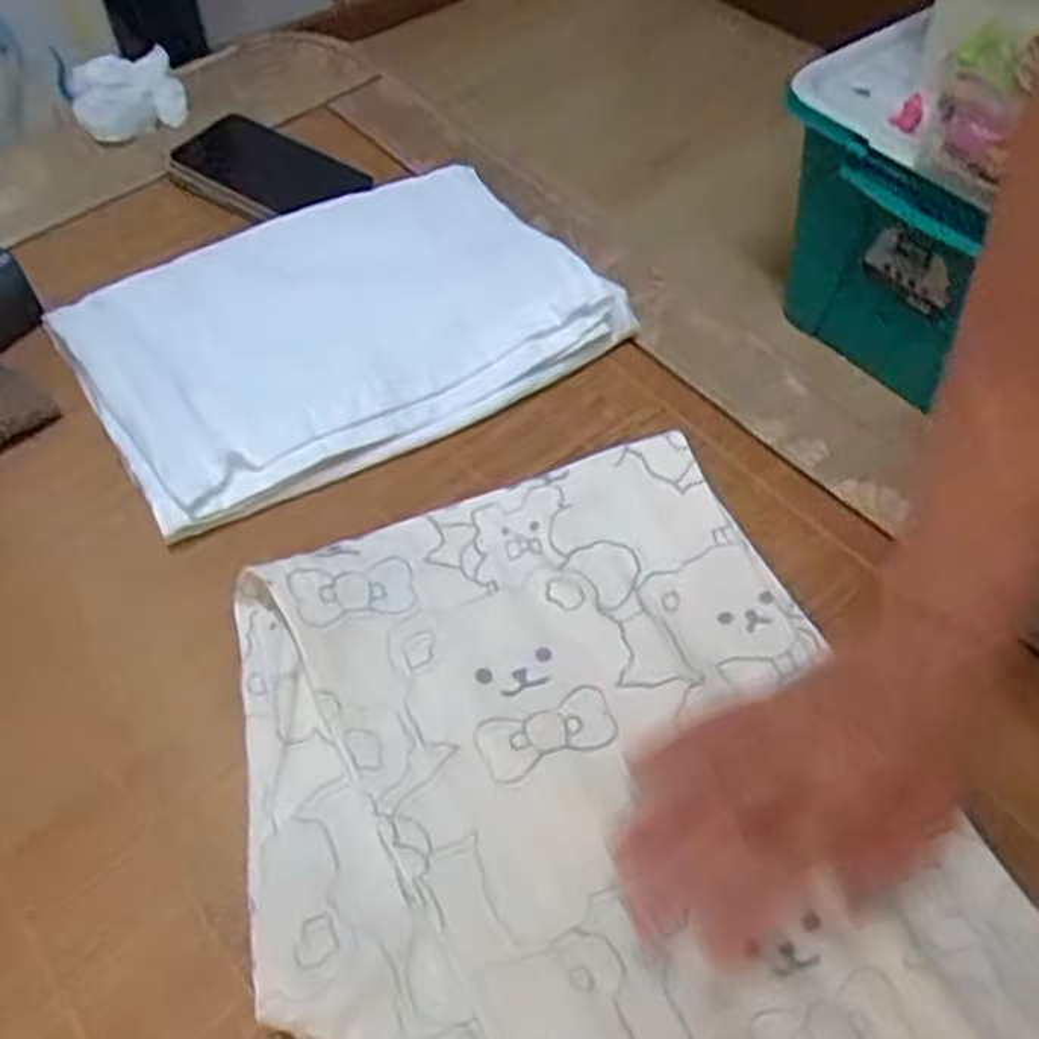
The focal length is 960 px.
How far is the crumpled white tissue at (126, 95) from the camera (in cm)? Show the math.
Opposite edges: (72, 110), (181, 81)
Actual size ~ 8.7 cm
Size in the image = sqrt((181 - 72)**2 + (110 - 81)**2) = 113 px
Depth = focal length * actual size / size in the image = 960 * 8.7 / 113 = 73.9 cm
